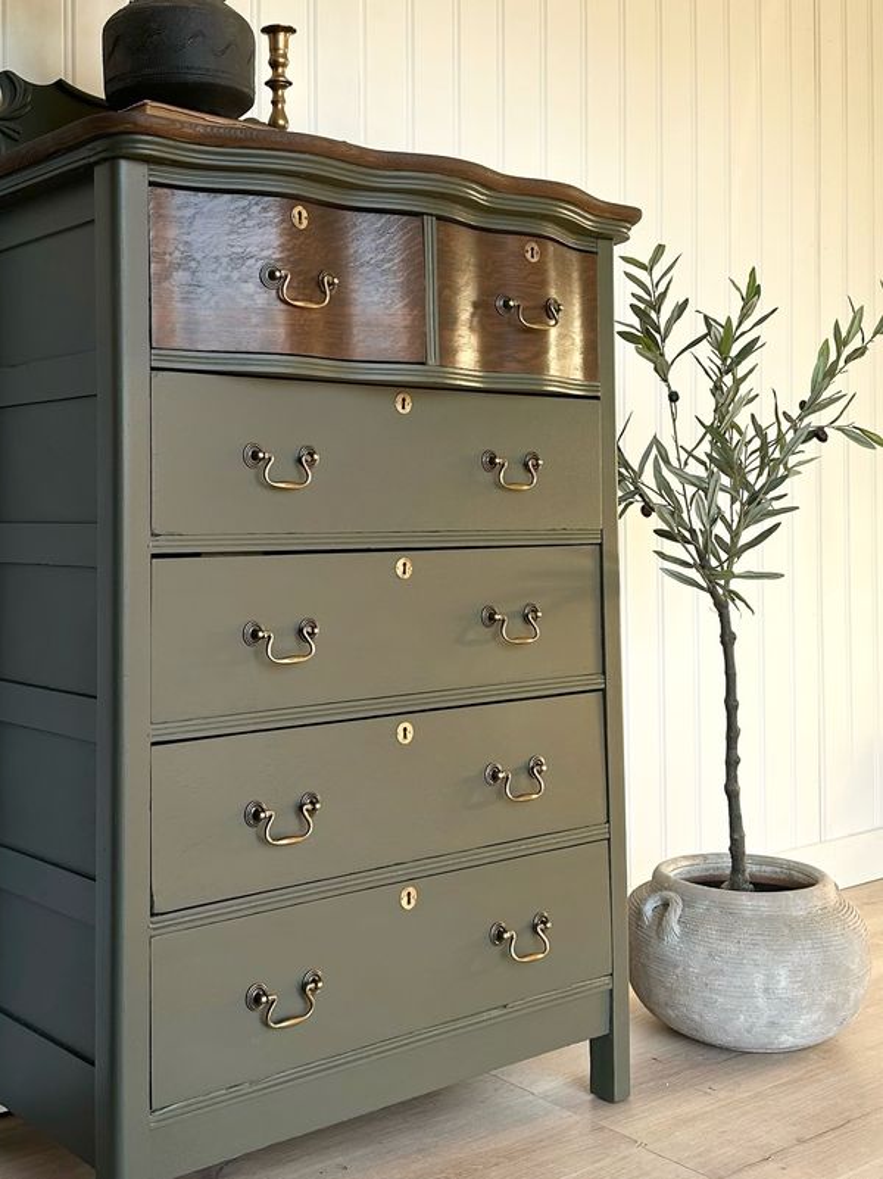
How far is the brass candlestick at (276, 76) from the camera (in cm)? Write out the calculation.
Edge pixels: (278, 24), (278, 130)
Real size ~ 15.8 cm
Apparent size = 130 - 24 = 106 px
Focal length ~ 1380 px
Depth = focal length * real size / apparent size = 1380 * 15.8 / 106 = 205.7 cm
